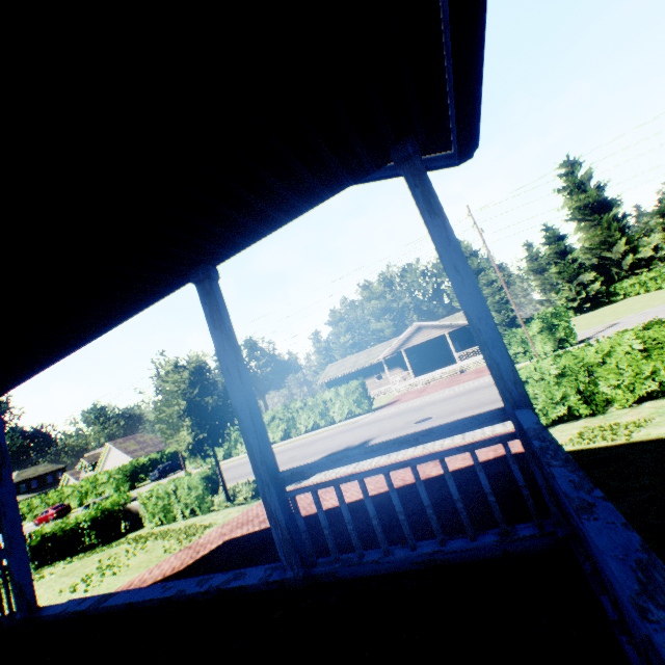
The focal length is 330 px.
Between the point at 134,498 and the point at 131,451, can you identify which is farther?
the point at 131,451

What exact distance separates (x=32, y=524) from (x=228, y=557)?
57.9 metres

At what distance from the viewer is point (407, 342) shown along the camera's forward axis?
36969 mm

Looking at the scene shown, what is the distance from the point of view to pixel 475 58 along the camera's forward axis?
7.11 feet

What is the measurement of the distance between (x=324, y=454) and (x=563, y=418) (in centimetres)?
1173

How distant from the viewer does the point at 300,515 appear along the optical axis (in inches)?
133

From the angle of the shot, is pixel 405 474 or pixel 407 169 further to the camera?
pixel 405 474

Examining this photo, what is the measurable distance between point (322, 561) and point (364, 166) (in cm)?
385

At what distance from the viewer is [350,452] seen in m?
3.12

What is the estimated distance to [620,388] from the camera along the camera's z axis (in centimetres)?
883

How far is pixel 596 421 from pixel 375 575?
8.52 meters

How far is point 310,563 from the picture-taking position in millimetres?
3373

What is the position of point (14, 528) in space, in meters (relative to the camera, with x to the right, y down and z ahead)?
(-5.01, 3.08, 5.23)

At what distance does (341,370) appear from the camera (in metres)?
45.4

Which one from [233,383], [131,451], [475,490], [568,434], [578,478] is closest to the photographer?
[578,478]

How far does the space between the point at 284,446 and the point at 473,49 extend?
28621mm

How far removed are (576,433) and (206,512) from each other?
13.6 m

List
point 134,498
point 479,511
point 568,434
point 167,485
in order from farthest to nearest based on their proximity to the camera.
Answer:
point 134,498
point 167,485
point 568,434
point 479,511

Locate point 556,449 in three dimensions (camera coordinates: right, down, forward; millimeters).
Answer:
(1034, 540, 1535)

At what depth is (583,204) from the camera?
212ft

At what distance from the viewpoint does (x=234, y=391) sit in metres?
3.58

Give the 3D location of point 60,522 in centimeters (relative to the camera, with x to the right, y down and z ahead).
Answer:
(-1211, 845, 1482)
